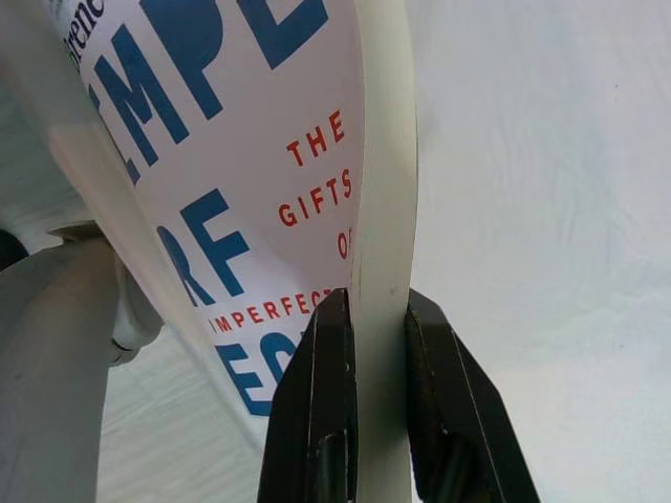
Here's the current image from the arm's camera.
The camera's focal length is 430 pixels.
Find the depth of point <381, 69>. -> It's roughly 0.087 meters from the lens.
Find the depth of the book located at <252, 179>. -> It's roughly 0.126 meters from the lens.
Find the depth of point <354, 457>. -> It's roughly 0.074 meters from the lens.
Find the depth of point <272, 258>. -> It's roughly 0.132 meters from the lens.
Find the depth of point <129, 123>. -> It's roughly 0.144 meters from the lens.
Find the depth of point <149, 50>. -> It's roughly 0.127 meters from the lens.
